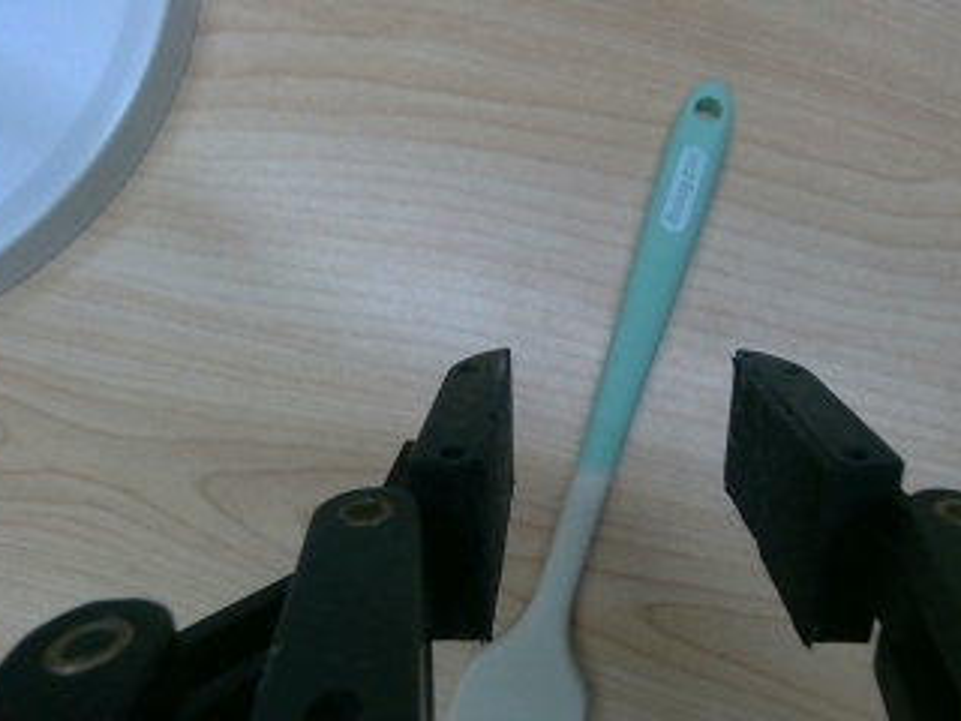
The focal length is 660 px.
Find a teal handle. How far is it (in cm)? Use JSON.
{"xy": [701, 127], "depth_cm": 17.6}
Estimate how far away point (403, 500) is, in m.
0.071
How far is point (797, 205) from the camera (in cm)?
17.7
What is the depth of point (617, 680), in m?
0.160
